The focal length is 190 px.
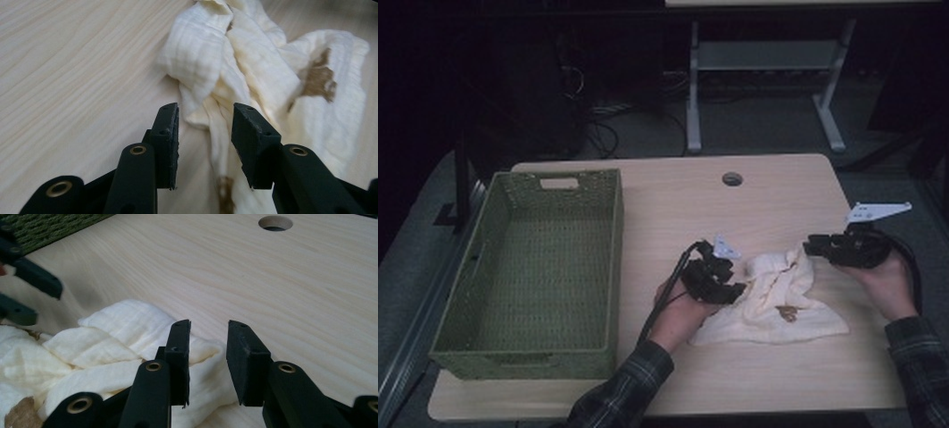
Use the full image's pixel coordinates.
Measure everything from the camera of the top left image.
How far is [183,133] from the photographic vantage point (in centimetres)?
14.6

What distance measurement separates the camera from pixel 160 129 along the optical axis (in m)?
0.07

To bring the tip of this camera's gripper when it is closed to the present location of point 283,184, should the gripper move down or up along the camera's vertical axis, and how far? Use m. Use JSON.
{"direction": "down", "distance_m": 0.020}

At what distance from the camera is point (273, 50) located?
15.2cm

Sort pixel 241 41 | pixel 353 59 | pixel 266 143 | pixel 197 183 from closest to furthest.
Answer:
pixel 266 143, pixel 197 183, pixel 241 41, pixel 353 59

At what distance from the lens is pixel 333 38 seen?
183mm

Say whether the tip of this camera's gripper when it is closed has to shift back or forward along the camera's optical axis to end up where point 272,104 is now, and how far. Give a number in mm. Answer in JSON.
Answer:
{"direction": "forward", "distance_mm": 24}

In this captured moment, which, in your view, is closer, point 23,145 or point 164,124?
point 164,124

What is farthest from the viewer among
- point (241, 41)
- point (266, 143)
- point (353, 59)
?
point (353, 59)

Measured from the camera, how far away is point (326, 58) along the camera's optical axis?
0.16 m

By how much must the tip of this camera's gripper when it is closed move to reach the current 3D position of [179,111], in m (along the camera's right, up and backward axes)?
(-0.017, 0.004, -0.039)

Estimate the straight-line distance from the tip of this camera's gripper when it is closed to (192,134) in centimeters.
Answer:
3.6

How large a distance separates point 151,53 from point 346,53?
17.8 cm

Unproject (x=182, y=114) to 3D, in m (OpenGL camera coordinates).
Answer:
(-0.005, -0.006, -0.147)

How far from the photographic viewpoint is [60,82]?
0.16m

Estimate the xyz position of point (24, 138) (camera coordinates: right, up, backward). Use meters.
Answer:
(-0.116, -0.022, -0.136)

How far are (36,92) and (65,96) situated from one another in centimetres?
2.3

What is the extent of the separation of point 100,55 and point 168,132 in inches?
5.31

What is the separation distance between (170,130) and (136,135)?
75 mm

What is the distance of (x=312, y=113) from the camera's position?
0.408 ft

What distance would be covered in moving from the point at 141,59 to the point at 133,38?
1.11 inches

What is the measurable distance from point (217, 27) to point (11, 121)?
0.557ft

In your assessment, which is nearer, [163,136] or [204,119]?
[163,136]

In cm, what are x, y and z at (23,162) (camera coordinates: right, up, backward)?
(-11.1, -3.7, -12.9)

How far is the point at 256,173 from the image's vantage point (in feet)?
0.25

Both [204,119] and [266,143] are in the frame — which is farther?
[204,119]

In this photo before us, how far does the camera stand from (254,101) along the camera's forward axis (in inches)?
5.57
